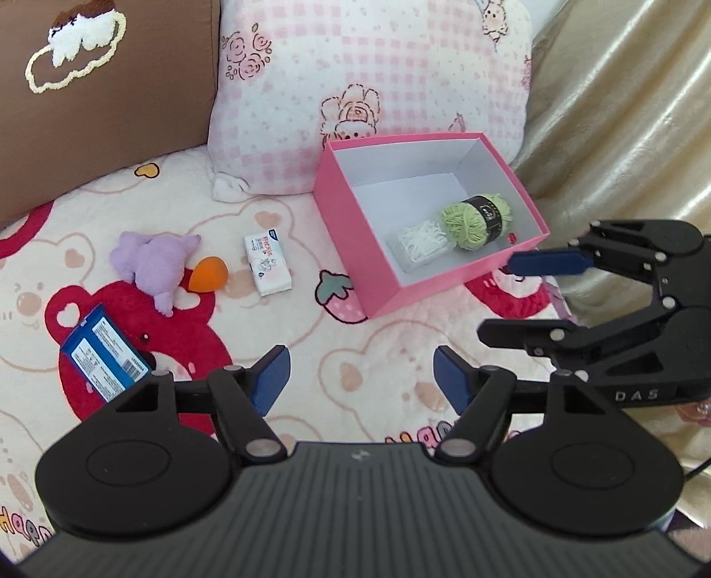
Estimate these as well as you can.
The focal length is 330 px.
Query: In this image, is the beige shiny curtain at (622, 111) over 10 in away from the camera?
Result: Yep
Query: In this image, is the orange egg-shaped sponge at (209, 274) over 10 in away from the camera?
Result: Yep
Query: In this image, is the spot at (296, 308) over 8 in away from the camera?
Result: Yep
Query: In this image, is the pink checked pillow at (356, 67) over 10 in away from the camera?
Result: Yep
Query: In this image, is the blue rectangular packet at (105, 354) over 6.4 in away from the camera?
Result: Yep
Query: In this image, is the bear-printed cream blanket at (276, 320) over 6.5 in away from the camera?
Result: Yep
